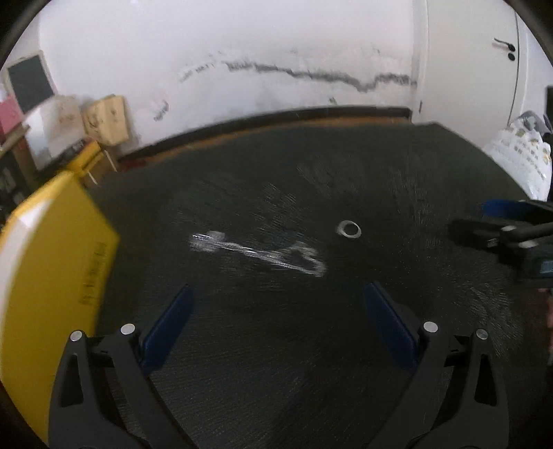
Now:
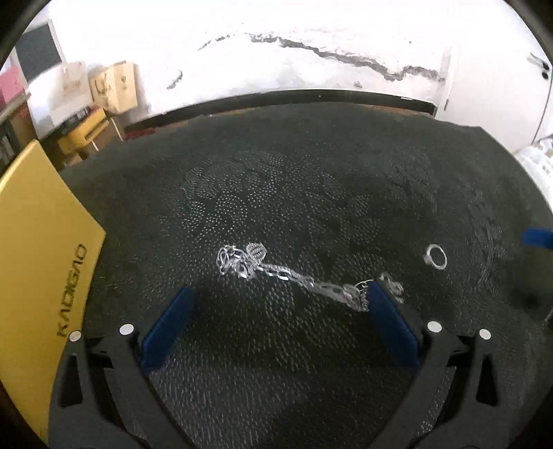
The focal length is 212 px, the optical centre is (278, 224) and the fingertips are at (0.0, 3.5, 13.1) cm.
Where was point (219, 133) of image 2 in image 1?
[207, 157]
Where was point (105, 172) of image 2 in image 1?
[107, 196]
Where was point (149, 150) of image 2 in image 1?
[143, 176]
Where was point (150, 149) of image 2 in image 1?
[144, 175]
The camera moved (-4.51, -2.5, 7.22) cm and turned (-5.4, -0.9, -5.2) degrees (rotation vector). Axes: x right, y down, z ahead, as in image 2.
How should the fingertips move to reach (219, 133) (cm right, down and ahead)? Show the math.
In image 1: (207, 157)
Lens distortion: too large to triangulate
Depth by eye ≈ 22.2 cm
Right of the camera ≈ -6.7 cm
Down from the camera ≈ -10.5 cm
From the fingertips = (right, down, depth) − fingertips = (-6.7, -10.5, 22.2) − (0.0, 3.5, 13.1) = (-6.7, -14.0, 9.1) cm
Between the fingers? no
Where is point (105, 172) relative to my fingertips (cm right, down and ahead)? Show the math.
In image 1: (107, 196)
Lens distortion: too large to triangulate
Depth by eye ≈ 20.5 cm
Right of the camera ≈ -22.9 cm
Down from the camera ≈ -6.8 cm
From the fingertips = (right, down, depth) − fingertips = (-22.9, -6.8, 20.5) − (0.0, 3.5, 13.1) = (-22.9, -10.3, 7.4) cm
Between the fingers? no
